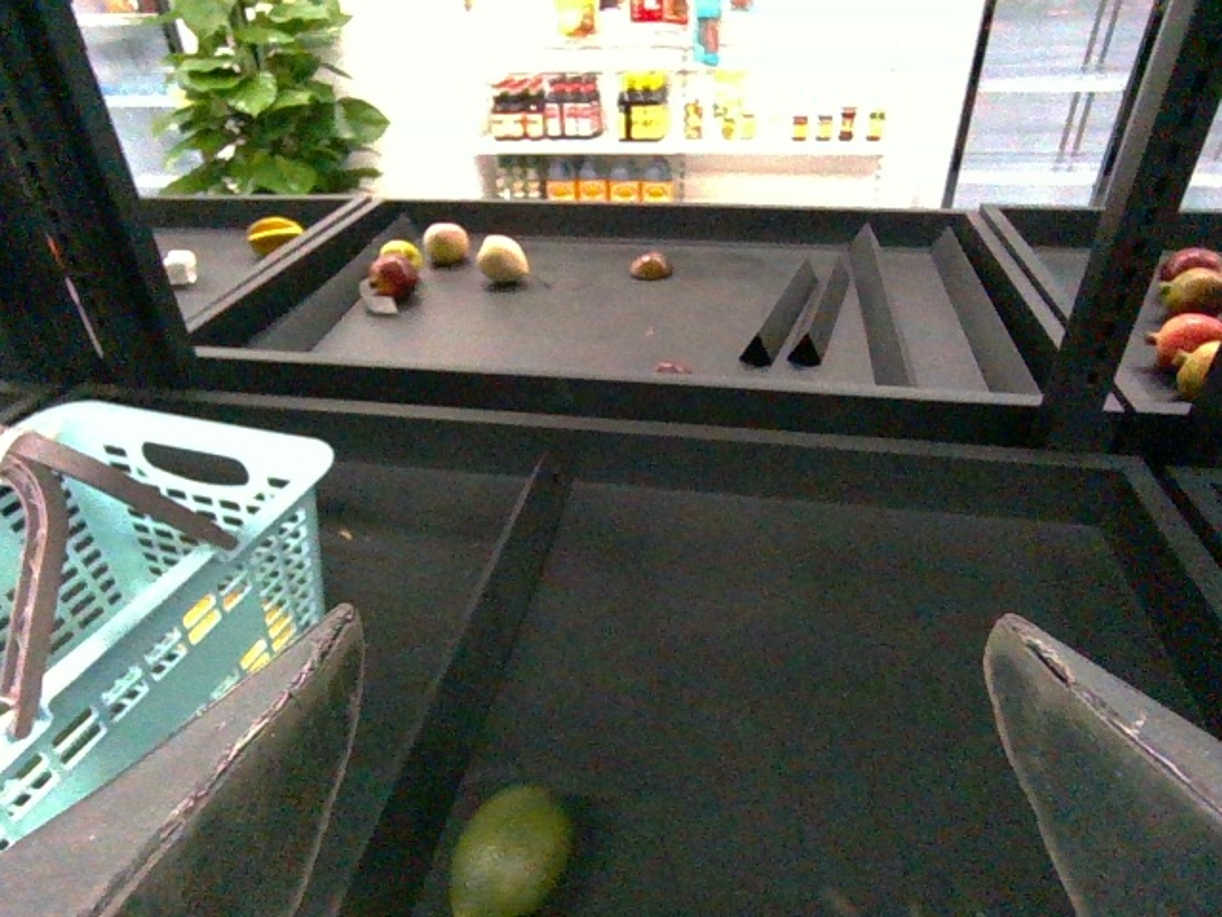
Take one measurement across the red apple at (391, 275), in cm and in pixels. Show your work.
Real span ≈ 8.2 cm
Opposite edges: (376, 259), (409, 293)
Span in the image = √((409 - 376)² + (293 - 259)²) = 47 px
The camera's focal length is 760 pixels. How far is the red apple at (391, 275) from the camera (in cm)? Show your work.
Depth = focal length · real span / span in the image = 760 · 8.2 / 47 = 132.6 cm
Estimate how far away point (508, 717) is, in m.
0.584
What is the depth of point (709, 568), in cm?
72.1
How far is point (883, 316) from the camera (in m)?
1.119
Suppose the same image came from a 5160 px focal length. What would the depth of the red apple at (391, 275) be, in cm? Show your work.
Depth = focal length · real span / span in the image = 5160 · 8.2 / 47 = 900.3 cm
